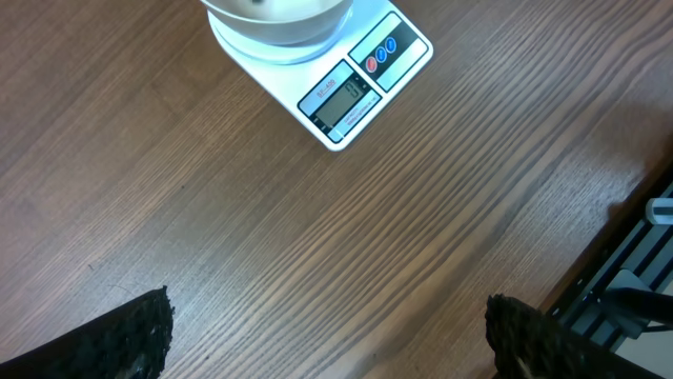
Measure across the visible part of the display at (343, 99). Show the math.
Actual size ≈ 4.9 cm
Endpoints: (322, 121), (357, 85)
Size in the image = √((357 − 322)² + (121 − 85)²) = 50 px
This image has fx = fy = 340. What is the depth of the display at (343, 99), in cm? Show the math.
Distance from the camera = focal length × actual size ÷ size in the image = 340 × 4.9 ÷ 50 = 33.3 cm
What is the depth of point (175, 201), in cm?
33.2
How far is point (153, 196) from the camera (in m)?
0.332
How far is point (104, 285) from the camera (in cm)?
32.3
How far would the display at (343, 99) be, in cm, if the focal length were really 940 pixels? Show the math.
Distance from the camera = focal length × actual size ÷ size in the image = 940 × 4.9 ÷ 50 = 92.1 cm
